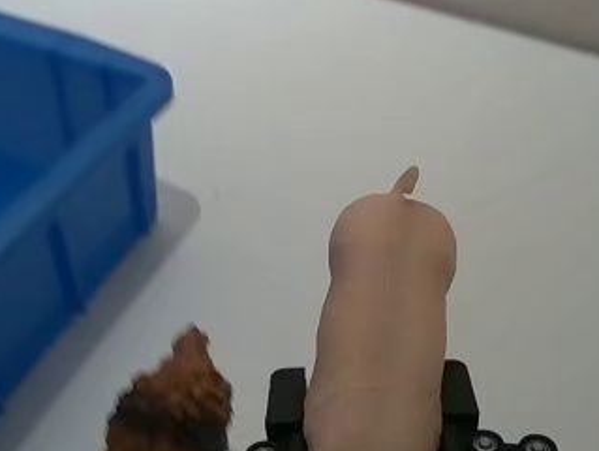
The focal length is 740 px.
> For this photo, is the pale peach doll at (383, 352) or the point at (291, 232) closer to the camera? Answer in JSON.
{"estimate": "pale peach doll at (383, 352)"}
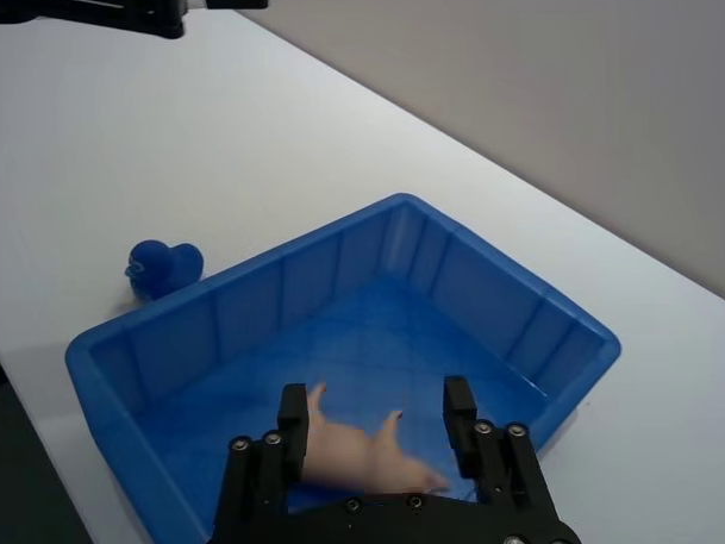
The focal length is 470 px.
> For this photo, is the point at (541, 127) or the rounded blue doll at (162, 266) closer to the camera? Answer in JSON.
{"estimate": "rounded blue doll at (162, 266)"}
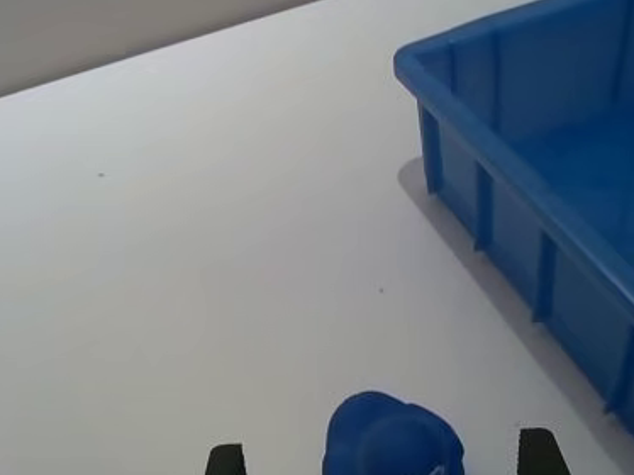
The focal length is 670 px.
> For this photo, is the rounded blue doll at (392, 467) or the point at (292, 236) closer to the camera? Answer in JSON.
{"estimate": "rounded blue doll at (392, 467)"}
